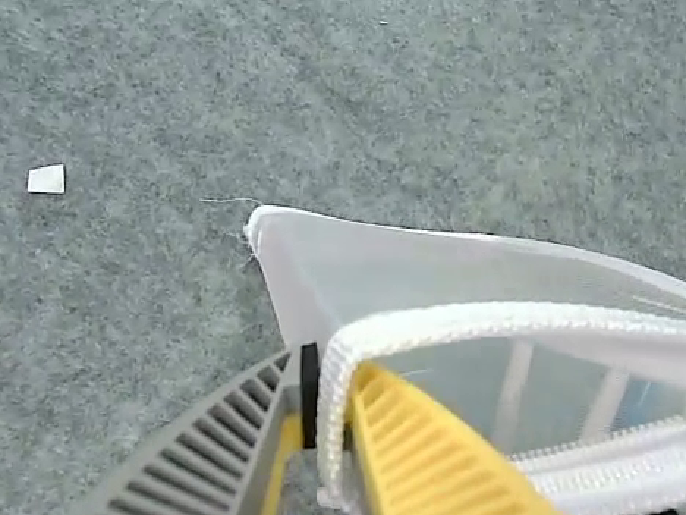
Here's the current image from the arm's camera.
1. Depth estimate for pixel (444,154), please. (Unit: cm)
29.4
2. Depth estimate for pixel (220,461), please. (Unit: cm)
9.7
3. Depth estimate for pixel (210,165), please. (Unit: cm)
27.1
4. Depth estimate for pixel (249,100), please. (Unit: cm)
27.7
